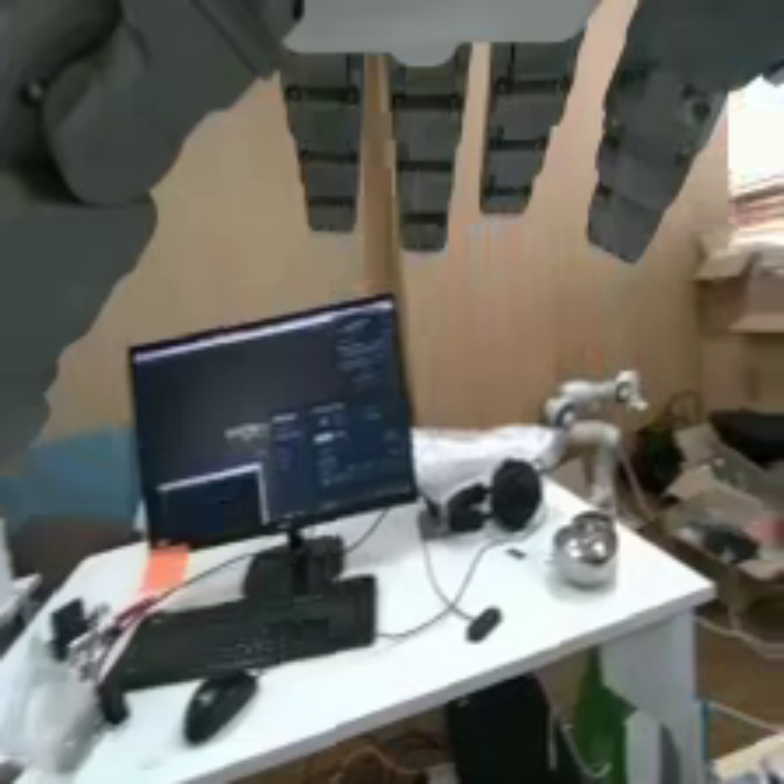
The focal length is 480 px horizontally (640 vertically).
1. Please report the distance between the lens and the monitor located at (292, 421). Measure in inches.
37.9
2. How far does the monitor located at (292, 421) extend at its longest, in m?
0.537
